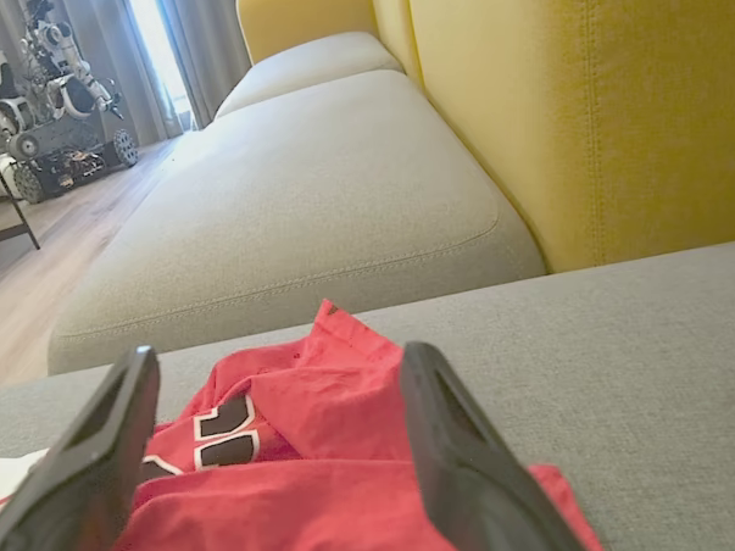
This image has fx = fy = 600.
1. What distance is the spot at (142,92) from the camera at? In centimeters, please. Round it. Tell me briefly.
It's 351 cm away.
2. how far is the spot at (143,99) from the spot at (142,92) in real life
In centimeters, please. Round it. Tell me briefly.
Roughly 4 cm in a straight line.
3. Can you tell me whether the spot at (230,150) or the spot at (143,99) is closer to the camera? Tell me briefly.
It's the spot at (230,150).
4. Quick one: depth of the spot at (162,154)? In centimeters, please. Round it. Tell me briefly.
Somewhere near 325 cm.
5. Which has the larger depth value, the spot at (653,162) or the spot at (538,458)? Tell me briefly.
The more distant is the spot at (653,162).
